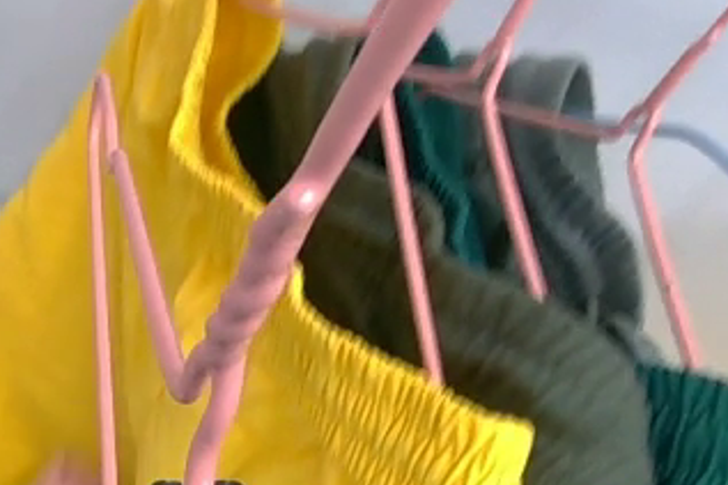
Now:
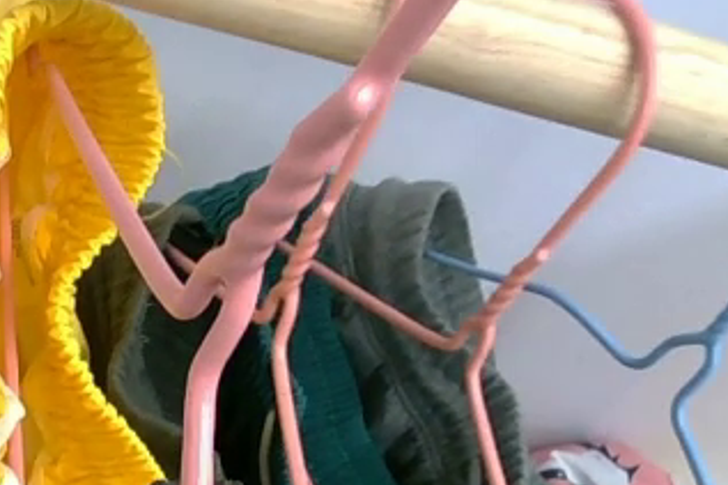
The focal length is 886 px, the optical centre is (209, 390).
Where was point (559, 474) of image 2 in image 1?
hidden
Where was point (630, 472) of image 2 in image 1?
hidden
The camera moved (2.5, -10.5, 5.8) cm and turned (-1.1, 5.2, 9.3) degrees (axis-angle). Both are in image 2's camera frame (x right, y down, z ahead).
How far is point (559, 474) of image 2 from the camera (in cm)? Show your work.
In image 1: hidden, so can't triangulate
Depth ≈ 78.8 cm
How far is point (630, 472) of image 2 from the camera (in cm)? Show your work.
In image 1: hidden, so can't triangulate
Depth ≈ 80.3 cm
